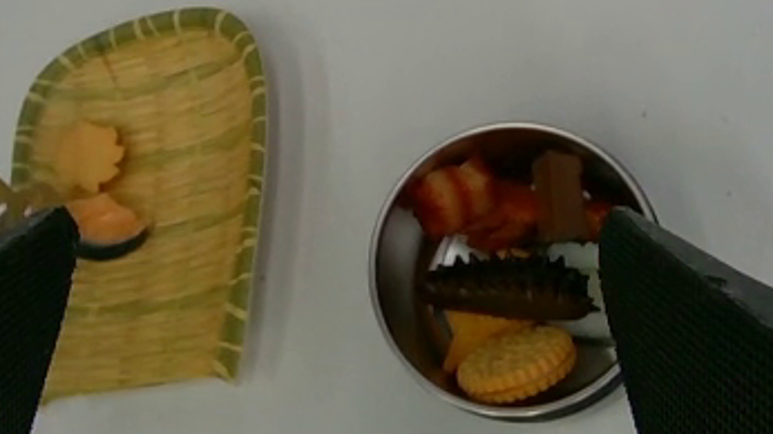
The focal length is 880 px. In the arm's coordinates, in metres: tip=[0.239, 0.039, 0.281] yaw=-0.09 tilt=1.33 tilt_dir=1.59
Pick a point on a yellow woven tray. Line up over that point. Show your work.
Yellow woven tray: at (175, 79)
Spot straight below the gripper: (566, 378)
Gap right in the image ≈ -0.213 m
Gap up in the image ≈ 0.182 m
Image right, in the arm's axes = (cos(yaw), sin(yaw)) = (cos(-0.09), sin(-0.09)) = (0.996, -0.090)
Image up, in the arm's axes = (-sin(yaw), cos(yaw)) = (0.090, 0.996)
Move = gap right × image right + gap up × image up = -0.213 × (0.996, -0.090) + 0.182 × (0.090, 0.996) = (-0.196, 0.200) m
Goal = tip + move = (0.239, 0.039) + (-0.196, 0.200) = (0.043, 0.239) m
Length of the move = √((-0.196)² + 0.200²) = 0.280 m
Lined up already (within 0.02 m)? 0.280 ≥ 0.02, so no
